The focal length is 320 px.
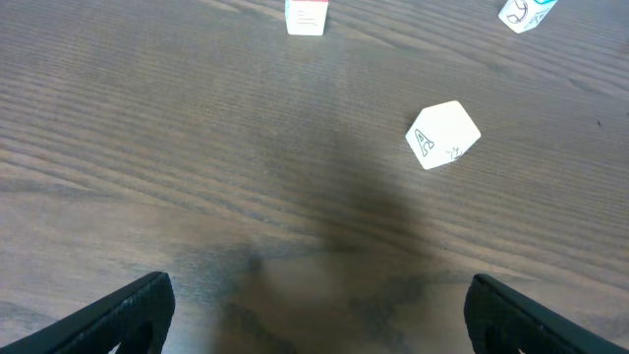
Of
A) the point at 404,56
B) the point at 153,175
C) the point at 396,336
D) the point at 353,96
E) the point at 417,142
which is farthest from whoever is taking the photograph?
the point at 404,56

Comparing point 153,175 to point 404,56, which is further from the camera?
point 404,56

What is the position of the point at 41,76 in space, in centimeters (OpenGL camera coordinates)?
(-18.5, 6.8, -21.2)

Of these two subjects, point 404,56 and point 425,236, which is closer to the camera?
point 425,236

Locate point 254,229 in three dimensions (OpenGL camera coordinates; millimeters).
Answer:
(-36, -30, -183)

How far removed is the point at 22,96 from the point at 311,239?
20.6 cm

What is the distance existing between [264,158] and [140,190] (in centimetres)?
7.5

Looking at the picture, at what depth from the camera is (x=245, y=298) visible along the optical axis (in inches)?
6.51

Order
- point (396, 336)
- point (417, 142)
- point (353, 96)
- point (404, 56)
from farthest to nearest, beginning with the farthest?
point (404, 56), point (353, 96), point (417, 142), point (396, 336)

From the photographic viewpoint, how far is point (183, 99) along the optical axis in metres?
0.218

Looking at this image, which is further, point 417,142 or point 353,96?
point 353,96

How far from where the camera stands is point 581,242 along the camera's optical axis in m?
0.208

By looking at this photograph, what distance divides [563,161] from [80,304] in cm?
32.3

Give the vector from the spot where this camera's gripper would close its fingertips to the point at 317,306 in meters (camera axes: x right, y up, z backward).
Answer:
(0.001, -0.034, -0.073)

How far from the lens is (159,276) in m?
0.090

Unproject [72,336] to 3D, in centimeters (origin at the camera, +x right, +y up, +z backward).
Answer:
(-4.6, -3.0, -5.9)

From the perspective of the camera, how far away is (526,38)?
306mm

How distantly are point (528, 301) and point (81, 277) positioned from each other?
191 millimetres

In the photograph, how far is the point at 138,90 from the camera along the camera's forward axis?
217 millimetres

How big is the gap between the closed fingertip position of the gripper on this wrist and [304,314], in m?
0.080

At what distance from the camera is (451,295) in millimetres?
181

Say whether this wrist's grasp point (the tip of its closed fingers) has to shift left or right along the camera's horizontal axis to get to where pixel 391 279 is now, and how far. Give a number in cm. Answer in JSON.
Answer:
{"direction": "right", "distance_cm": 4.3}

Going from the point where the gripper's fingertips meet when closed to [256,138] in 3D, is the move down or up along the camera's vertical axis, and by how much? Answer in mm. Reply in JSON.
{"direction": "up", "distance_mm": 60}

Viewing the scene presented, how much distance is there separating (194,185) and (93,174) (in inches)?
2.28

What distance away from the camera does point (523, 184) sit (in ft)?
0.735

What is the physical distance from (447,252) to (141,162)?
194 mm

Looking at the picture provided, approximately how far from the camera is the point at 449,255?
192 millimetres
